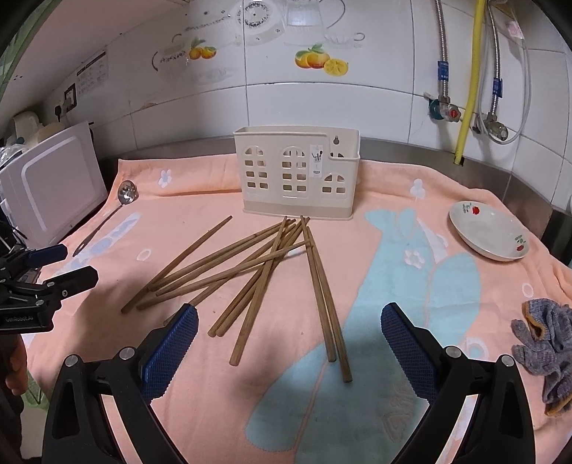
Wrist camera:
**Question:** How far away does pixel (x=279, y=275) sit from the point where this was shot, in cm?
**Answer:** 27.4 centimeters.

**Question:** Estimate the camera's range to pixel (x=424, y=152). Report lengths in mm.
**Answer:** 379 millimeters.

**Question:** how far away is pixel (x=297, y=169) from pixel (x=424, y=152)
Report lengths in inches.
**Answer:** 10.7 inches.

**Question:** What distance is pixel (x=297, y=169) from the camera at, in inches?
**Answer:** 13.1 inches.

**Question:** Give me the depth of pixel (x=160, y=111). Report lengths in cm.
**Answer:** 43.0 centimeters.

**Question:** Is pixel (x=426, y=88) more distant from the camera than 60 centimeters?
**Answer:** No.

